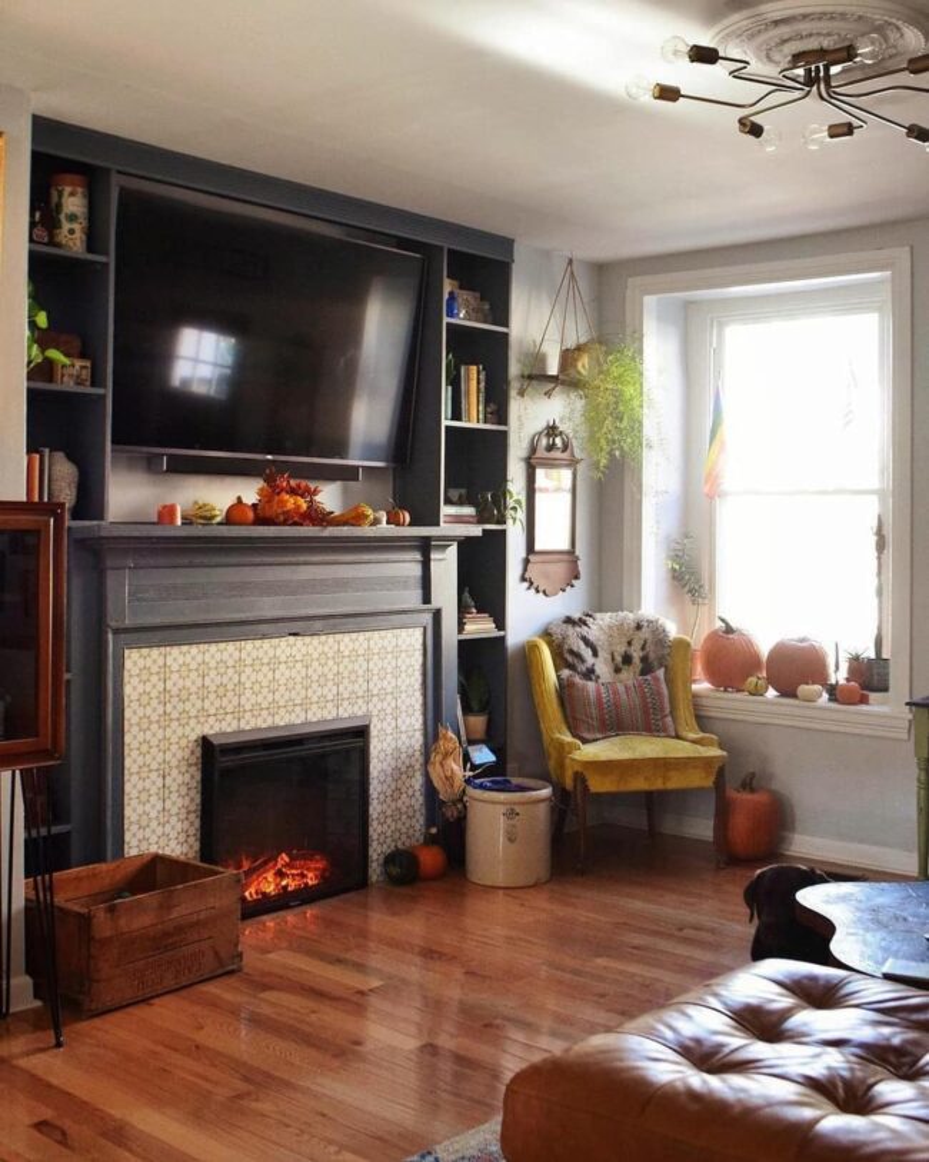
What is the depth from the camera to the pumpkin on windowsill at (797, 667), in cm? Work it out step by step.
Opposite edges: (765, 668), (830, 668)
Physical span across the line of sight: about 27.3 cm
Span in pixels = 830 - 765 = 65 px
Focal length: about 1340 px
Distance = focal length * physical span / span in pixels = 1340 * 27.3 / 65 = 562.8 cm
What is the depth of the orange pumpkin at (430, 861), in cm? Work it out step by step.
Opposite edges: (430, 843), (430, 880)
Physical span across the line of sight: about 13.8 cm
Span in pixels = 880 - 843 = 37 px
Distance = focal length * physical span / span in pixels = 1340 * 13.8 / 37 = 499.8 cm
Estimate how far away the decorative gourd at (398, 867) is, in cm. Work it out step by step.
Opposite edges: (400, 847), (400, 886)
Physical span across the line of sight: about 14.1 cm
Span in pixels = 886 - 847 = 39 px
Distance = focal length * physical span / span in pixels = 1340 * 14.1 / 39 = 484.5 cm
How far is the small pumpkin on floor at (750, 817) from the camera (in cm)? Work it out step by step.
Opposite edges: (752, 772), (752, 862)
Physical span across the line of sight: about 36.6 cm
Span in pixels = 862 - 772 = 90 px
Distance = focal length * physical span / span in pixels = 1340 * 36.6 / 90 = 544.9 cm
